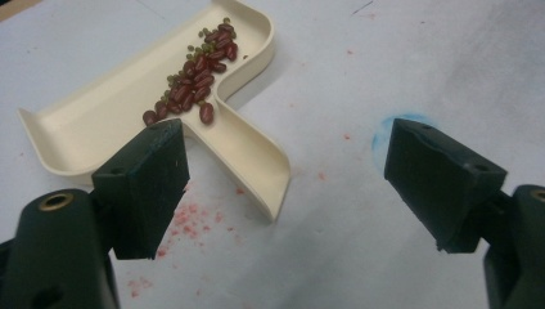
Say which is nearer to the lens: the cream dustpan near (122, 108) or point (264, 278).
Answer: point (264, 278)
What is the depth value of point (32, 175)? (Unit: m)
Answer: 0.184 m
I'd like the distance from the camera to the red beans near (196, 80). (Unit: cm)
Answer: 20.0 cm
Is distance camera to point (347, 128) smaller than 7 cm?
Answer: no
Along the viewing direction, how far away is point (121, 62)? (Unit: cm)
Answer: 22.9 cm
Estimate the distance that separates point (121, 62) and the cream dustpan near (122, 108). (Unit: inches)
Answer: 2.1 in
